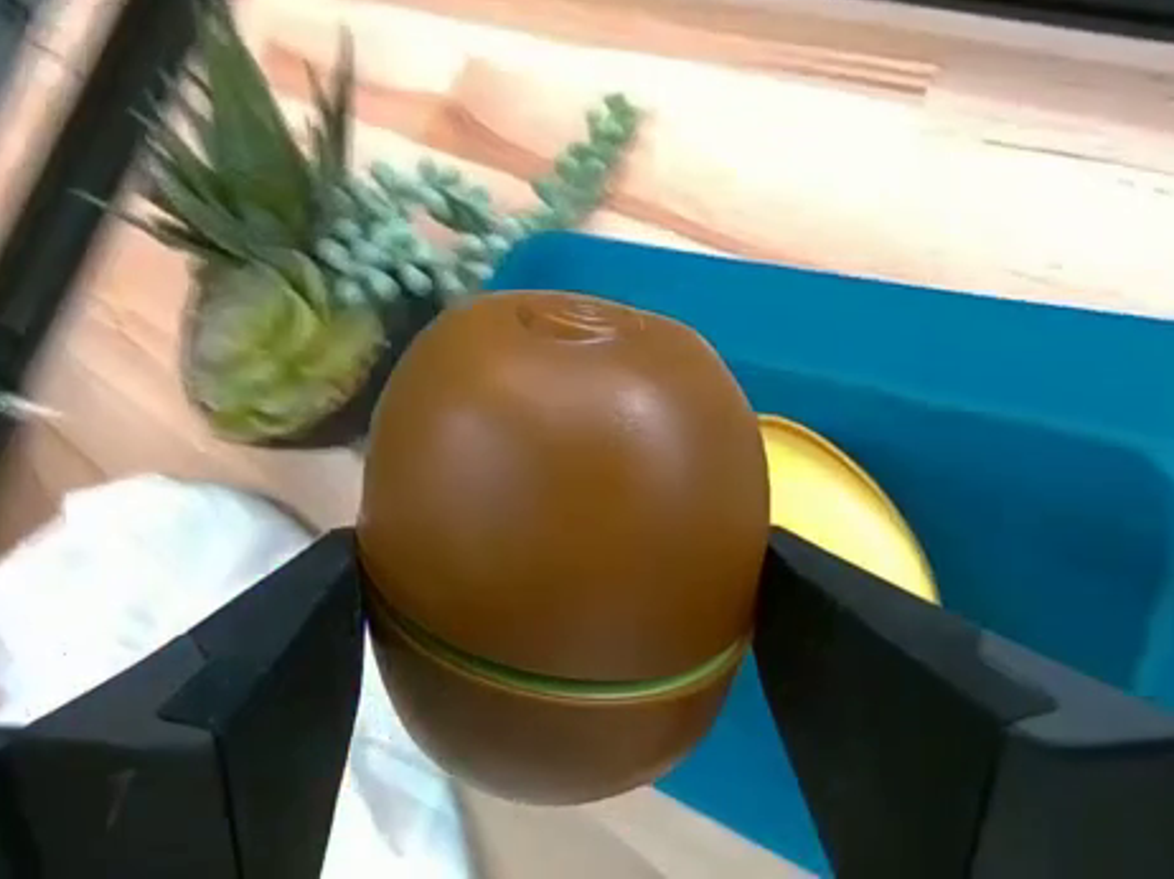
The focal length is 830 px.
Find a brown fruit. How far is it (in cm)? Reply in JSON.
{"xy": [565, 499], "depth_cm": 8.4}
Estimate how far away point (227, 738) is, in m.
0.060
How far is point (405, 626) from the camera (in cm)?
9.4
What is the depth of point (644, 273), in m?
0.230
